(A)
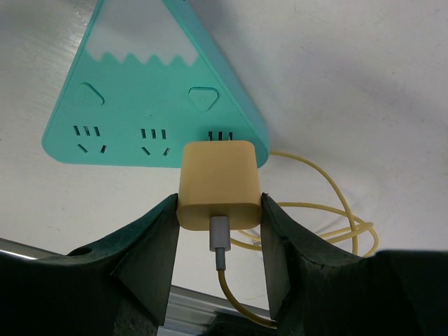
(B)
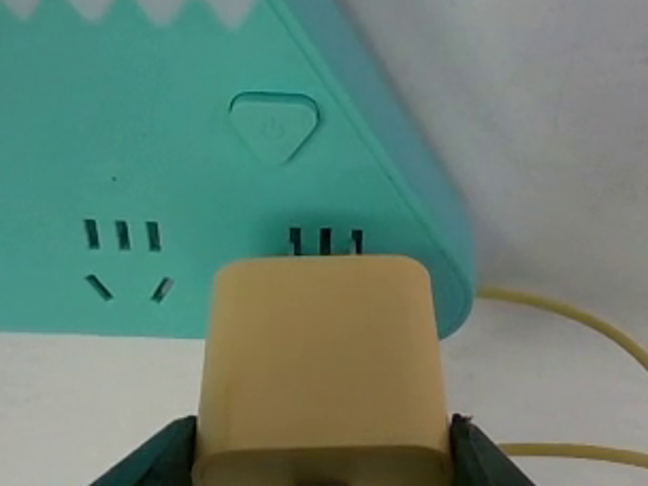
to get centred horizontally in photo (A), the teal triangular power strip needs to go right.
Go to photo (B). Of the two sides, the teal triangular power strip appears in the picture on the left.
